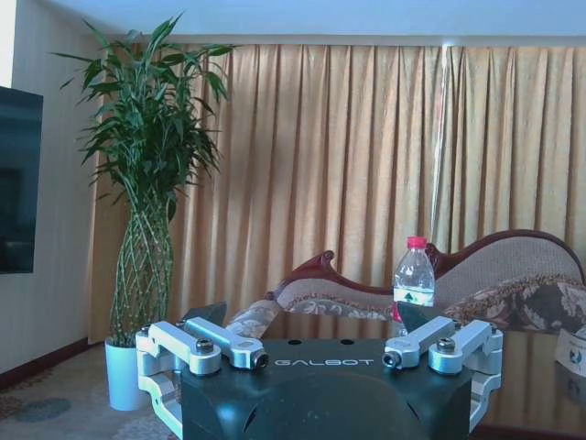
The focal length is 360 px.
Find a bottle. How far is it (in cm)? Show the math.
Location: (414, 280)
Endpoints: (394, 286), (434, 287)
Apparent span = sqrt((434 - 394)^2 + (287 - 286)^2) = 40 px
Real span: about 6.5 cm
Distance = focal length * real span / apparent span = 360 * 6.5 / 40 = 58.5 cm
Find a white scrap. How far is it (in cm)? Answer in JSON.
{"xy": [570, 348], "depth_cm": 60.6}
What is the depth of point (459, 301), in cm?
185.0
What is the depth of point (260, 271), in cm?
263.3
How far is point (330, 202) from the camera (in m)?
2.567
